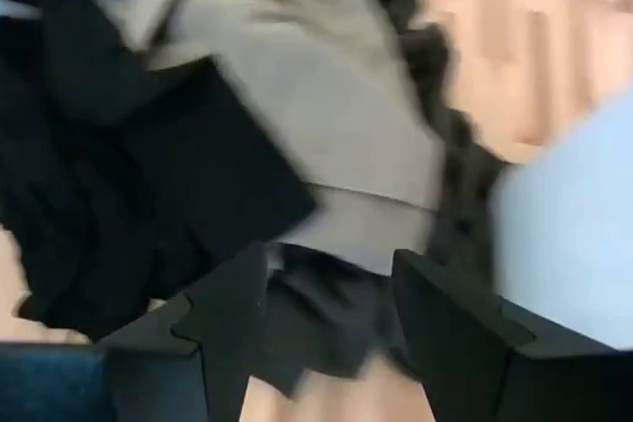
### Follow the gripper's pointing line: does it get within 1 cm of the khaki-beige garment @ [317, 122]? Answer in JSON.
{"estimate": false}

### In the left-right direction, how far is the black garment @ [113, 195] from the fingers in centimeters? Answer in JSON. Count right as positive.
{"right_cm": -13.8}

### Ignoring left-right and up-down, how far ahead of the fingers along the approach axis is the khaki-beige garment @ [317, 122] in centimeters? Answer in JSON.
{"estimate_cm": 10.1}

